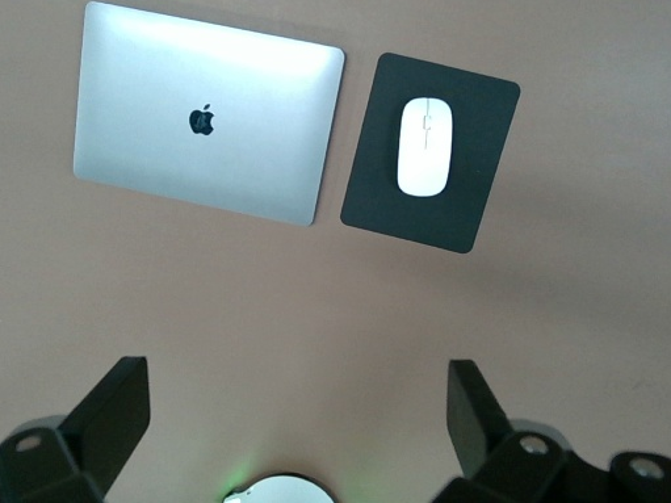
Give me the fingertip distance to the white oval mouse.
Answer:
43.4 cm
